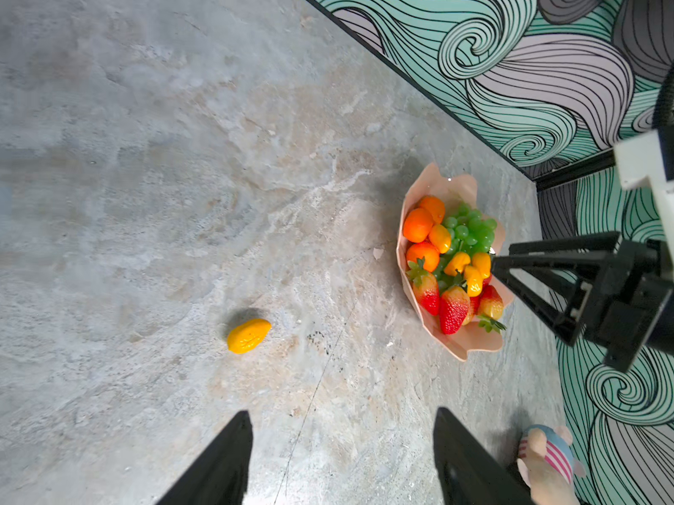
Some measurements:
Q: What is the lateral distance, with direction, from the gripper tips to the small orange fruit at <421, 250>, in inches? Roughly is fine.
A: 4in right
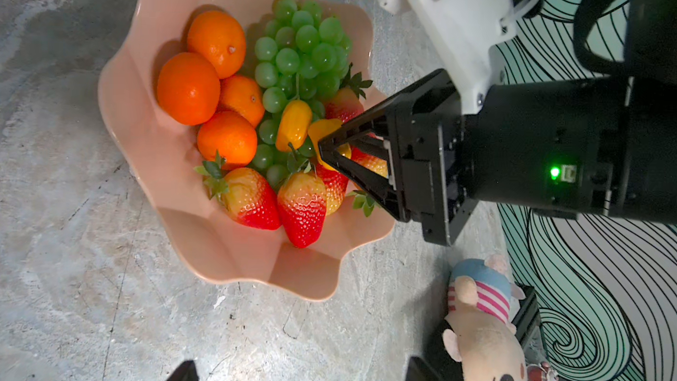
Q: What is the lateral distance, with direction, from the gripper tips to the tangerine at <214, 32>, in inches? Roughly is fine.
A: 2in left
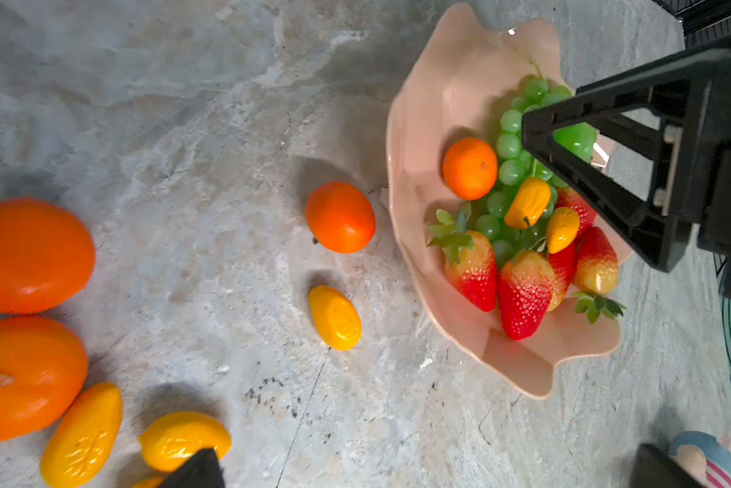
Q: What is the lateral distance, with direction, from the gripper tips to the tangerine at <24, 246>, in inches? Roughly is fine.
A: 6in left
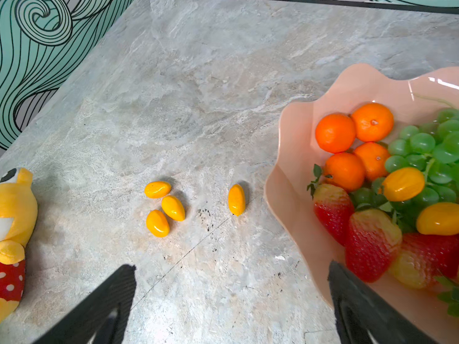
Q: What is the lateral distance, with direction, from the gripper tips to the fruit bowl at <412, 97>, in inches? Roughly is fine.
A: 8in right
